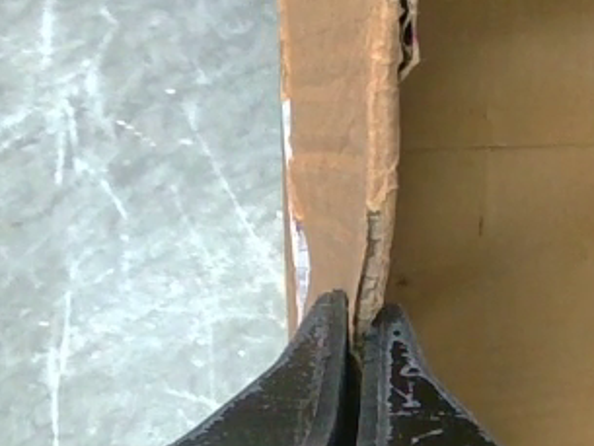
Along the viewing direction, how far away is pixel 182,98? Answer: Pixel 182,98 is at a depth of 395 mm.
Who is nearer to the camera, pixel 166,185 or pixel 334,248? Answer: From the camera's viewpoint, the closer of pixel 166,185 and pixel 334,248 is pixel 334,248.
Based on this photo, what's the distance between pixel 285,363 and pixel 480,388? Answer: Pixel 480,388 lies at a distance from pixel 285,363 of about 181 mm.
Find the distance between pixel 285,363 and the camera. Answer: Along the camera's viewing axis, pixel 285,363 is 110 mm out.
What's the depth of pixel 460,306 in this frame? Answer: From the look of it, pixel 460,306 is 270 mm from the camera.
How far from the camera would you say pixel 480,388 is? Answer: The z-distance from the camera to pixel 480,388 is 275 mm.
